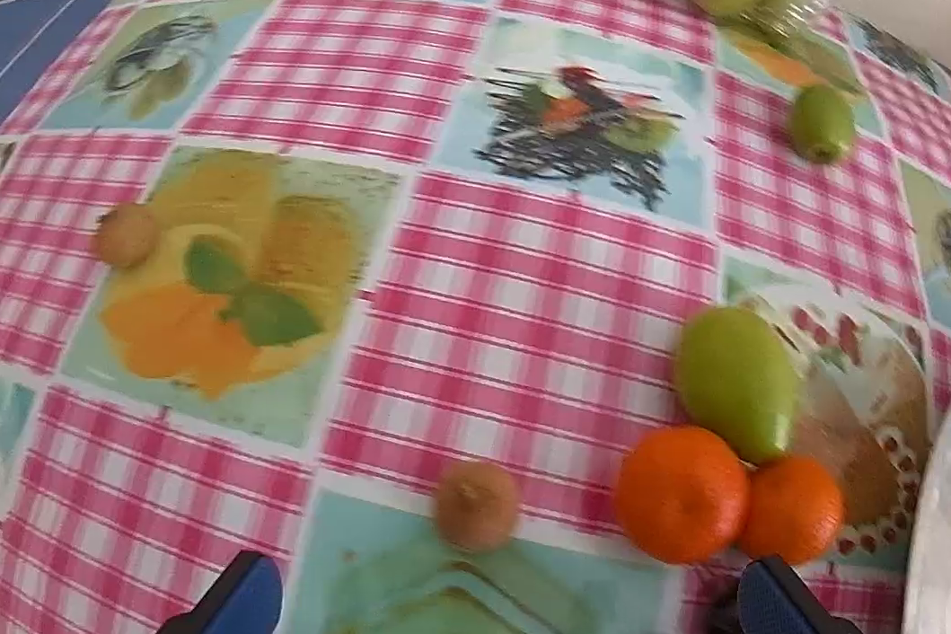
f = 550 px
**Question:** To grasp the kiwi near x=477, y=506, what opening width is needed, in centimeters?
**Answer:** 2.4 centimeters

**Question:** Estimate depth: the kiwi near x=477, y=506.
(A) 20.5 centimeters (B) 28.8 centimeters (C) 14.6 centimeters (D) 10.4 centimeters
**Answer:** C

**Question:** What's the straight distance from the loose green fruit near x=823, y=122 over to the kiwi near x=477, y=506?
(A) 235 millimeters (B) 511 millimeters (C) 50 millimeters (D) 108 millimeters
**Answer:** A

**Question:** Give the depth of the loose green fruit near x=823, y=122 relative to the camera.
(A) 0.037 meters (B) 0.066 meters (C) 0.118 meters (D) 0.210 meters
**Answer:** D

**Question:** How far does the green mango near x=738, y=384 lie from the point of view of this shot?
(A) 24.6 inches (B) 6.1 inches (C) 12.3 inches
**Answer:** B

